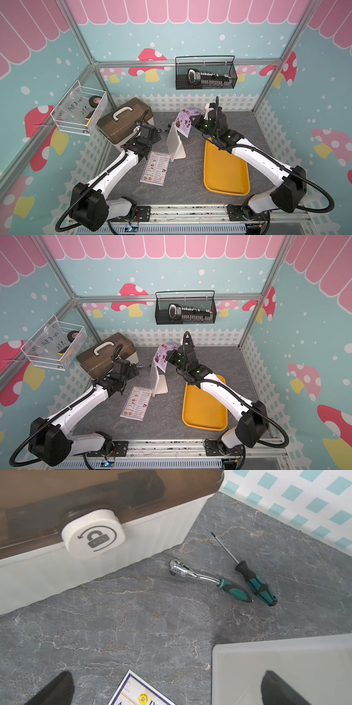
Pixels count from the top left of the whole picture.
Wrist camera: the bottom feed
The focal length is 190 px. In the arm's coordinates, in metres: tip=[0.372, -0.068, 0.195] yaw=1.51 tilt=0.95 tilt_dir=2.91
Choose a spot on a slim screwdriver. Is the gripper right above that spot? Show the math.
Slim screwdriver: pixel (255, 584)
Going straight down, the gripper lands at: (132, 678)
Error right in the image: about 0.198 m
Error up in the image: about 0.133 m
Image right, in the arm's axes = (cos(yaw), sin(yaw)) = (cos(1.51), sin(1.51)) = (0.061, 0.998)
Image up, in the arm's axes = (-sin(yaw), cos(yaw)) = (-0.998, 0.061)
Move = error right * image right + error up * image up = 0.198 * (0.061, 0.998) + 0.133 * (-0.998, 0.061) = (-0.121, 0.206) m
New position = tip + move = (0.372, -0.068) + (-0.121, 0.206) = (0.251, 0.138) m
Length of the move = sqrt((-0.121)^2 + 0.206^2) = 0.239 m
Lined up (within 0.02 m)? 0.239 >= 0.02, so no
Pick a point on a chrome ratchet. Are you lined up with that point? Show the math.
Chrome ratchet: pixel (197, 576)
Going straight down, the gripper lands at: (132, 678)
Error right in the image: about 0.095 m
Error up in the image: about 0.140 m
Image right, in the arm's axes = (cos(yaw), sin(yaw)) = (cos(1.51), sin(1.51)) = (0.061, 0.998)
Image up, in the arm's axes = (-sin(yaw), cos(yaw)) = (-0.998, 0.061)
Move = error right * image right + error up * image up = 0.095 * (0.061, 0.998) + 0.140 * (-0.998, 0.061) = (-0.134, 0.103) m
New position = tip + move = (0.372, -0.068) + (-0.134, 0.103) = (0.238, 0.035) m
Length of the move = sqrt((-0.134)^2 + 0.103^2) = 0.169 m
Lined up (within 0.02 m)? 0.169 >= 0.02, so no
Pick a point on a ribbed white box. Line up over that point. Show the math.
Ribbed white box: pixel (20, 572)
Going straight down, the gripper lands at: (132, 678)
Error right in the image: about -0.119 m
Error up in the image: about 0.083 m
Image right, in the arm's axes = (cos(yaw), sin(yaw)) = (cos(1.51), sin(1.51)) = (0.061, 0.998)
Image up, in the arm's axes = (-sin(yaw), cos(yaw)) = (-0.998, 0.061)
Move = error right * image right + error up * image up = -0.119 * (0.061, 0.998) + 0.083 * (-0.998, 0.061) = (-0.090, -0.114) m
New position = tip + move = (0.372, -0.068) + (-0.090, -0.114) = (0.282, -0.182) m
Length of the move = sqrt((-0.090)^2 + (-0.114)^2) = 0.145 m
Lined up to begin with (within 0.02 m)? 0.145 >= 0.02, so no
